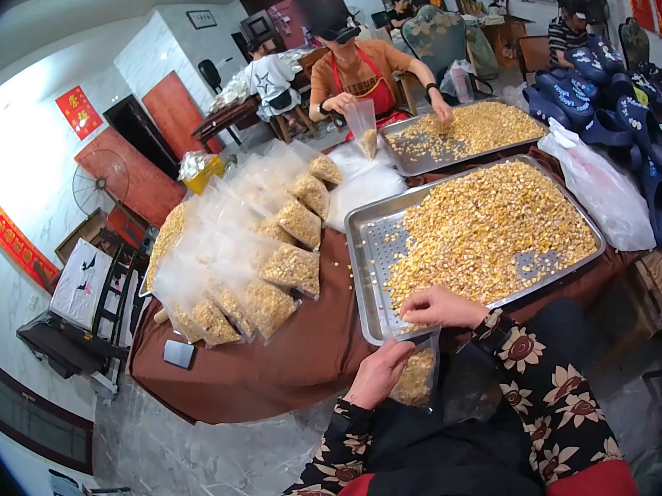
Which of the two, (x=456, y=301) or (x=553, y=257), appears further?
(x=553, y=257)

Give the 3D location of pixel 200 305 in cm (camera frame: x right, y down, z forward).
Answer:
(-35.1, 15.6, 64.5)

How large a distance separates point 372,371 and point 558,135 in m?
0.917

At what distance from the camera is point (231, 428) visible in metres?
1.186

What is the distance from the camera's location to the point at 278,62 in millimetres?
2318

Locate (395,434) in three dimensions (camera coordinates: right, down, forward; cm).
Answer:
(12.5, 37.8, 43.1)

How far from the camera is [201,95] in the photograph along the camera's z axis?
4153 millimetres

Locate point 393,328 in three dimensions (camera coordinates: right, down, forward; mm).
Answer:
(126, 165, 521)

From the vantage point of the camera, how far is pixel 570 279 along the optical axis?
1.287ft

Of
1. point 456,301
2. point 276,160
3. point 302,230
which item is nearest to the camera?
point 456,301

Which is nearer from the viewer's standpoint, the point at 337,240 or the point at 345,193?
the point at 337,240

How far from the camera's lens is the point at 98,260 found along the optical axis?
2.198 m

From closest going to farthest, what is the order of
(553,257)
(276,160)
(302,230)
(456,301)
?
(456,301), (553,257), (302,230), (276,160)

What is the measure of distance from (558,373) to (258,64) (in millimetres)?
3176

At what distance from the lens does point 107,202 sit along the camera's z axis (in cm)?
278.7

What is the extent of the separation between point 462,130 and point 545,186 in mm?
452

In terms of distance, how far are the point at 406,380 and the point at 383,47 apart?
1237mm

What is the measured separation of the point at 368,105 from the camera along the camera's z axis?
843mm

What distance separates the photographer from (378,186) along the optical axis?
31.51 inches

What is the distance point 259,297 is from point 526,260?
0.632 m

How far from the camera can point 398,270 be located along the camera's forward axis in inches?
23.59

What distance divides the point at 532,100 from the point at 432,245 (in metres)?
0.801
